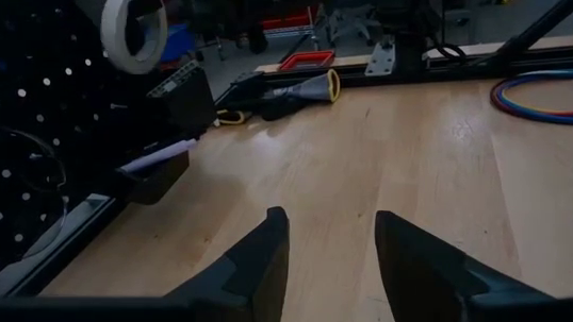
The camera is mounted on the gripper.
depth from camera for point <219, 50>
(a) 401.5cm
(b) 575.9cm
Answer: a
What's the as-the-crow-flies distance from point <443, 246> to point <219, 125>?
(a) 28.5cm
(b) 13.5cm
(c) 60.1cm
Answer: c
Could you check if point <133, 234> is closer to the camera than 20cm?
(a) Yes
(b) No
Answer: b
